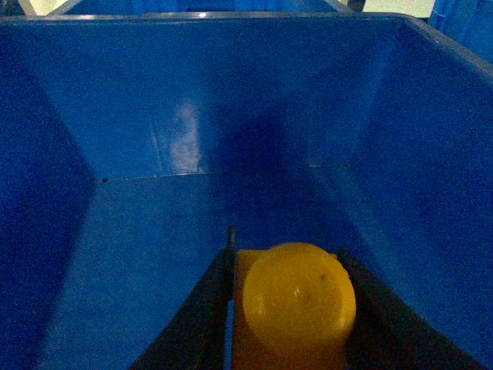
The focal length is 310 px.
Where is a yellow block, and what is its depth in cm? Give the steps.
Pixel: (295, 302)
Edge pixels: (235, 306), (355, 306)
Size in pixels = 355 - 235 = 120 px
Physical size ≈ 2.9 cm
Distance from the camera = focal length * physical size / size in pixels = 310 * 2.9 / 120 = 7.5 cm
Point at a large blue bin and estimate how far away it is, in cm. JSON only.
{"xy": [331, 131], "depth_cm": 34.4}
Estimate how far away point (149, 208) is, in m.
0.332
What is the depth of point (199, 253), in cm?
29.6
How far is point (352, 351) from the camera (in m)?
0.081
